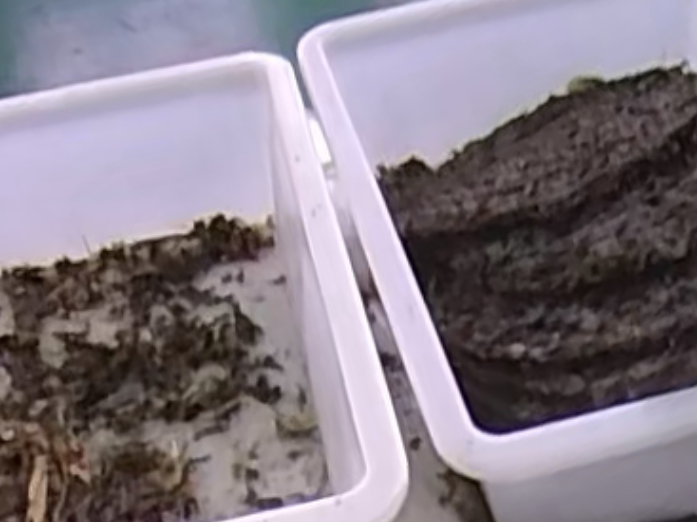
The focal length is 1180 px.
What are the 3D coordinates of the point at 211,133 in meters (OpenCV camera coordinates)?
(-0.086, -0.080, 0.734)

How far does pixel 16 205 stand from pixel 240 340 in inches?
7.07

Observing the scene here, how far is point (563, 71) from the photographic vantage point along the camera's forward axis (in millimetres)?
774

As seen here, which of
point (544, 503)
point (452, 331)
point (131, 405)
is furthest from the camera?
point (131, 405)

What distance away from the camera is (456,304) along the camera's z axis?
0.602m

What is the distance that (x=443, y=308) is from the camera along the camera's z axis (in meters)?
0.611

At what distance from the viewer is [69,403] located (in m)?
0.644

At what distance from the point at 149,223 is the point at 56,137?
0.263 ft

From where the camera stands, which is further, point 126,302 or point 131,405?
point 126,302

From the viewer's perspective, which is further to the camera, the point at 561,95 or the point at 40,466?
the point at 561,95

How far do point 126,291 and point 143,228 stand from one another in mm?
50

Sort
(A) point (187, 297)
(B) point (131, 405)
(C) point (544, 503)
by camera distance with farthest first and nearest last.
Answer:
(A) point (187, 297) > (B) point (131, 405) > (C) point (544, 503)

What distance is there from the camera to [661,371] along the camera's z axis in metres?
0.491

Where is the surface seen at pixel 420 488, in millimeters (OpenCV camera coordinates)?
(35, 111, 586)

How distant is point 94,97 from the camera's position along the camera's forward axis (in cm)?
72.3

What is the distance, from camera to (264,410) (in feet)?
2.065

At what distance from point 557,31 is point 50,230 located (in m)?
0.352

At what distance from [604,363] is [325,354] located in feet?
0.667

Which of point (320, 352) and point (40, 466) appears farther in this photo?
point (320, 352)

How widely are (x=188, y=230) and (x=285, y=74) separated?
0.120 m

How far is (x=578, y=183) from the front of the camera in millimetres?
617

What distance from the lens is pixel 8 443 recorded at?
0.625 meters

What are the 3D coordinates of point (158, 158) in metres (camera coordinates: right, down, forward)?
(-0.120, -0.065, 0.740)
